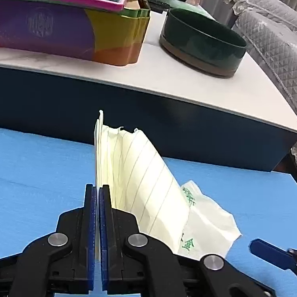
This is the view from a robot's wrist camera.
How much farther into the scene does pixel [273, 94] lie than the white printed wrapper at [208, 225]? [cm] Answer: 16.0 centimeters.
Where along the depth axis is pixel [32, 106], counting from the camera? [cm] Answer: 27.1 centimeters.
Estimate the distance from the camera to pixel [140, 246]. [cm] Answer: 7.8 centimeters.
